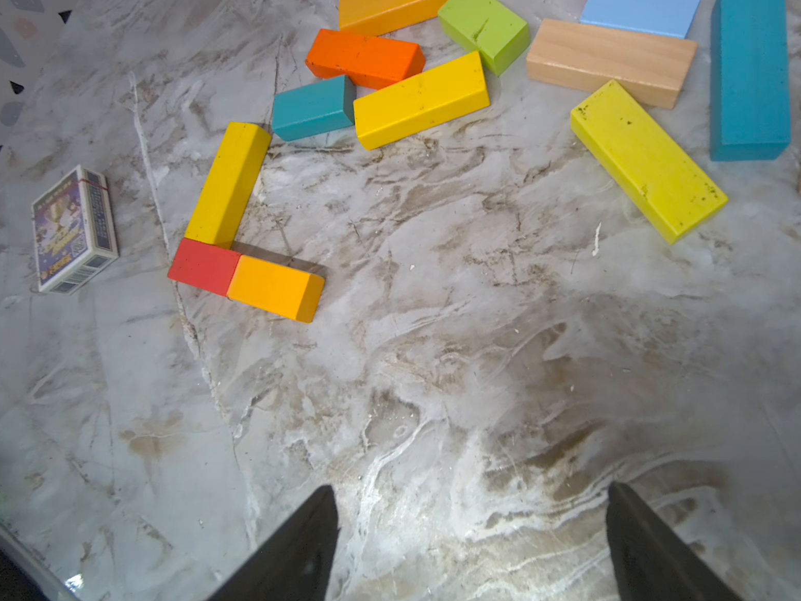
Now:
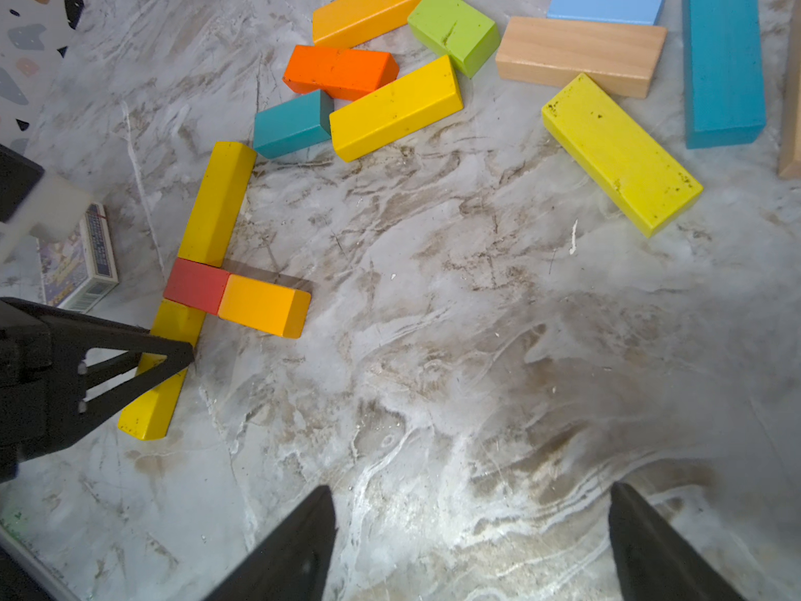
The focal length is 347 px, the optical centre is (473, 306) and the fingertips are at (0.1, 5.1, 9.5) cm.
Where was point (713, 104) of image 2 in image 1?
[740, 119]
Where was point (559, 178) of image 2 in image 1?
[583, 181]
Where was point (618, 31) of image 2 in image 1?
[650, 41]
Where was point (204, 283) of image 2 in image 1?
[212, 262]
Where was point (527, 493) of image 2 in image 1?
[541, 488]
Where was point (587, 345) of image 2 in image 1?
[606, 346]
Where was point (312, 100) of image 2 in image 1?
[335, 85]
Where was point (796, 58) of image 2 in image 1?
out of view
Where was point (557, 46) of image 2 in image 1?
[589, 51]
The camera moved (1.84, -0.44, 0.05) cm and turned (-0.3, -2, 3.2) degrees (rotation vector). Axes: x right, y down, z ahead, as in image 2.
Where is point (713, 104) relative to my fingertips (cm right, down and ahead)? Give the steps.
Same point in image 1: (740, 119)
Lens distortion: small
Without the rotation = (740, 119) rotated by (0.3, 2, -3.2) degrees = (749, 96)
Shift in x = 749 - 713 = 36 px
Pixels from centre = 749 - 473 = 276 px
Depth = (focal length * move right - pixels from centre * move ahead) / shift = (347 * 1.84 - 276 * 0.05) / 36 = (638.48 - 13.8) / 36 = 624.68 / 36 = 17.4 cm
Right of the camera ≈ 12.1 cm
Down from the camera ≈ -9.5 cm
From the fingertips = (right, down, depth) - fingertips = (12.1, -9.5, 17.4) - (0.1, 5.1, 9.5) = (12.0, -14.6, 7.9) cm
Would closing now pinch that exact spot? no
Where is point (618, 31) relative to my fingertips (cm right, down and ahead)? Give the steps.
Same point in image 1: (650, 41)
Lens distortion: small
Without the rotation = (650, 41) rotated by (0.3, 2, -3.2) degrees = (651, 23)
Shift in x = 651 - 618 = 33 px
Pixels from centre = 651 - 473 = 178 px
Depth = (focal length * move right - pixels from centre * move ahead) / shift = (347 * 1.84 - 178 * 0.05) / 33 = (638.48 - 8.9) / 33 = 629.58 / 33 = 19.1 cm
Right of the camera ≈ 8.0 cm
Down from the camera ≈ -14.1 cm
From the fingertips = (right, down, depth) - fingertips = (8.0, -14.1, 19.1) - (0.1, 5.1, 9.5) = (7.9, -19.2, 9.6) cm
Would closing now pinch that exact spot? no
